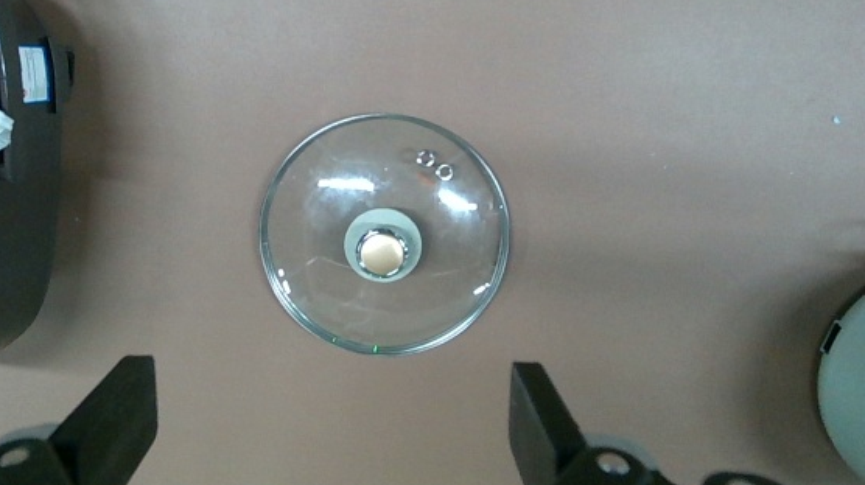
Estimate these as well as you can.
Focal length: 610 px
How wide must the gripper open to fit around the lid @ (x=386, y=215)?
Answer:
around 24.1 cm
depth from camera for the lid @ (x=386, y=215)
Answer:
around 55.5 cm
